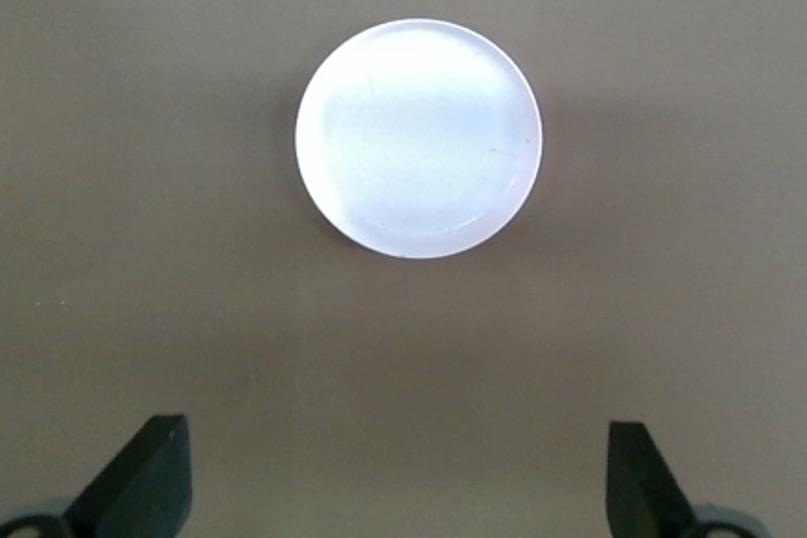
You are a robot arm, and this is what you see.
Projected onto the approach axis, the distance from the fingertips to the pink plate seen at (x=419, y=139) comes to 0.396 m.
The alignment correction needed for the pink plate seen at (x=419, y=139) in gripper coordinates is 0.011 m left and 0.045 m up.
